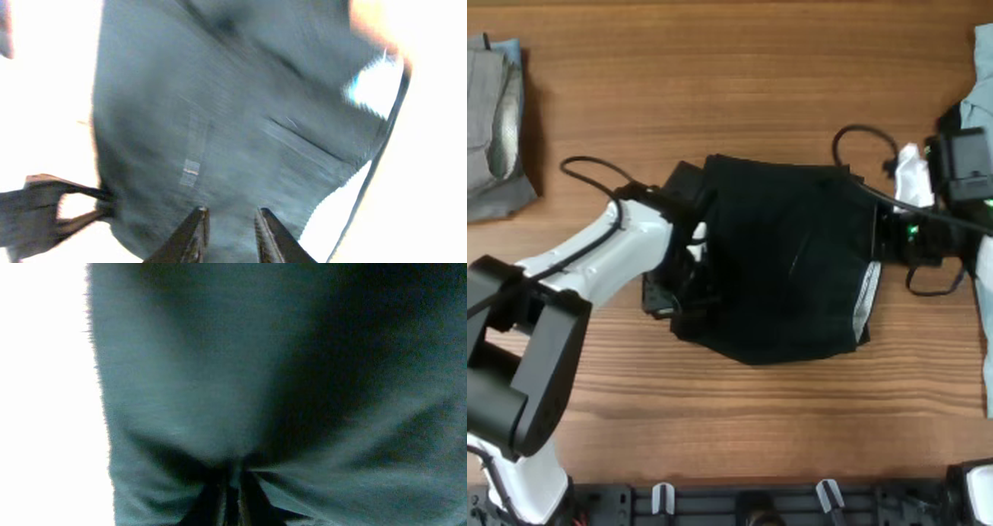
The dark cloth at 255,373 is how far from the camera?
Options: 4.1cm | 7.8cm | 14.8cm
7.8cm
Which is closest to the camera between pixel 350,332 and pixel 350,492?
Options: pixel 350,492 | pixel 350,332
pixel 350,332
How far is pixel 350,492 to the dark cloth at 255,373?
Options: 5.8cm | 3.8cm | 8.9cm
8.9cm
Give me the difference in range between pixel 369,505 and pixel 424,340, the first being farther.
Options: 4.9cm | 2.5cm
4.9cm
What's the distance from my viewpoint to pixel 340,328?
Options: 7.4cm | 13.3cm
7.4cm
